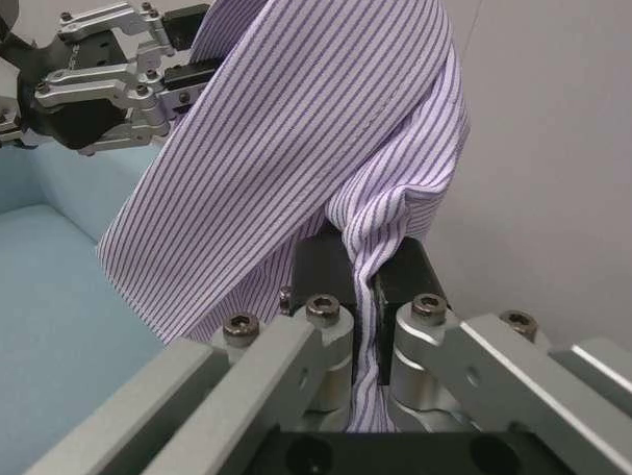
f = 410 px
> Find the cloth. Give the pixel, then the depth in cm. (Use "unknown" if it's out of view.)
(324, 120), 16.6 cm
